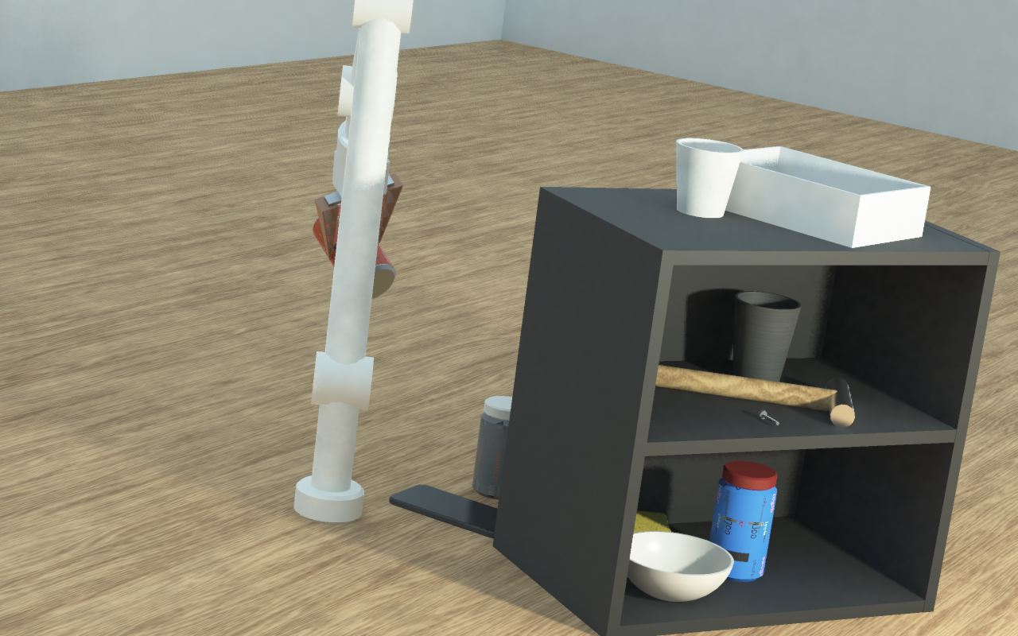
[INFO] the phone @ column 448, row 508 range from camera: 2.76 metres
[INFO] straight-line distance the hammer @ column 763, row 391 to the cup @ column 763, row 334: 0.08 metres
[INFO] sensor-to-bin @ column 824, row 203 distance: 2.48 metres
